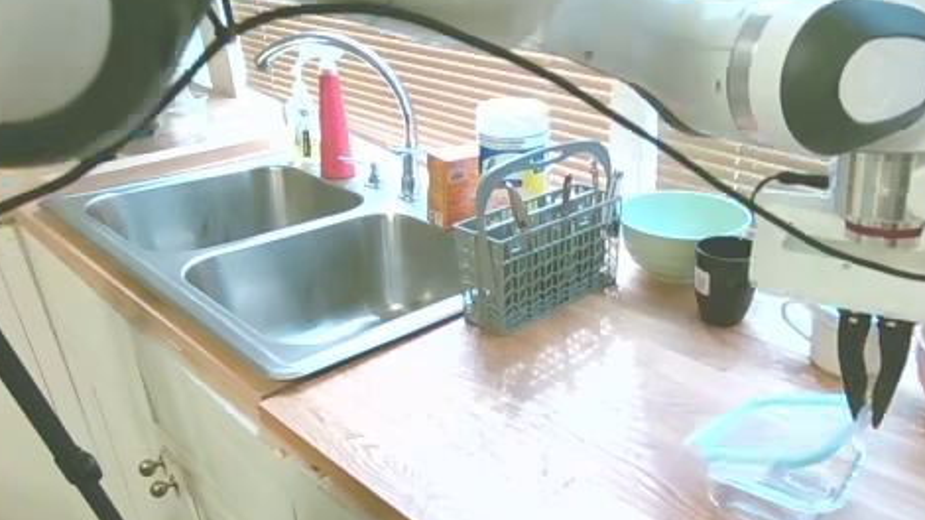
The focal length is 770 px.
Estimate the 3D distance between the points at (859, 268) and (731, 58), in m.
0.191
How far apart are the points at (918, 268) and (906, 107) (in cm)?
13.3
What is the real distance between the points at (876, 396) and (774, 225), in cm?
15.3
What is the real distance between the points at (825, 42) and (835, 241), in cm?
18.3
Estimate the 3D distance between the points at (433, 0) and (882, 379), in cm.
42.9
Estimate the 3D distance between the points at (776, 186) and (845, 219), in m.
0.062
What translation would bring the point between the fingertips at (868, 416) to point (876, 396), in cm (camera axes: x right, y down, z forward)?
-0.3, -1.7, -2.3
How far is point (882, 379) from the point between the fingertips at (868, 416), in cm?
4.4
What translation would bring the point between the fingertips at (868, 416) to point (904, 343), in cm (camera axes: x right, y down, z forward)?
0.5, -5.7, -5.3
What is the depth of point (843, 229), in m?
0.551
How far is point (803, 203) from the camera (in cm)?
56.3
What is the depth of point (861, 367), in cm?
59.1
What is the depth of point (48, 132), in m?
0.227
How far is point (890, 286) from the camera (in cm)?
54.6
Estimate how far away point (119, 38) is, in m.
0.225
